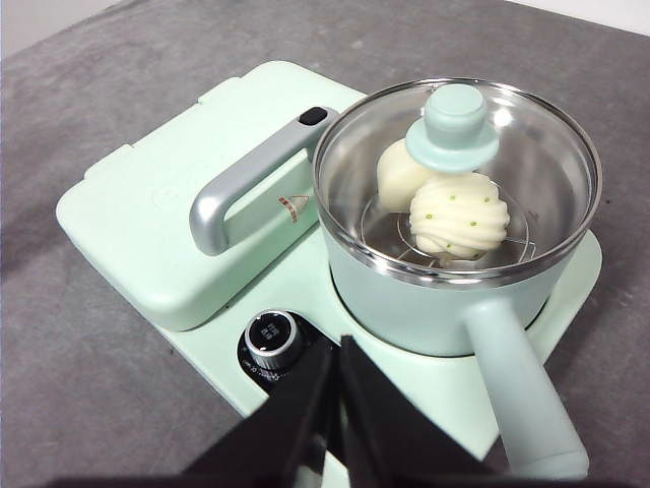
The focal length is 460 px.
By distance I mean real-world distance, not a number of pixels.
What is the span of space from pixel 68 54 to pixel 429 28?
52.8 centimetres

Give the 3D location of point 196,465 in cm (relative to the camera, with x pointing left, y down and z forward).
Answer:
(2.1, 3.4, 7.0)

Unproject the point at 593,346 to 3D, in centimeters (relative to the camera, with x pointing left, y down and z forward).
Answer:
(-19.2, 7.7, 33.9)

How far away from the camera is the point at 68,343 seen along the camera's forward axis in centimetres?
38.0

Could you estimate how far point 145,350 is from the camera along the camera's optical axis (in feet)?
1.214

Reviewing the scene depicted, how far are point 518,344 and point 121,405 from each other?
285mm

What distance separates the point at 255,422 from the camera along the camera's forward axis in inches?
3.16

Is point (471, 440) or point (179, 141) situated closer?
point (471, 440)

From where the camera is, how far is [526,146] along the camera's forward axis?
0.933 feet

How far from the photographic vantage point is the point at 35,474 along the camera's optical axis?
317 mm

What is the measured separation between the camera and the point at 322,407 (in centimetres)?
9.8

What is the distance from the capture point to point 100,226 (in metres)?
0.336

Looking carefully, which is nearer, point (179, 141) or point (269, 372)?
point (269, 372)

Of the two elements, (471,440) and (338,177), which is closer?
(471,440)

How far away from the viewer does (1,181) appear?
1.688 feet

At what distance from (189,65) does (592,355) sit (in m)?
0.585

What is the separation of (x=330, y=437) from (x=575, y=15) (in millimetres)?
642

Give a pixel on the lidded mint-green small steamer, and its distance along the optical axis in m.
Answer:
[457, 255], 0.268 m
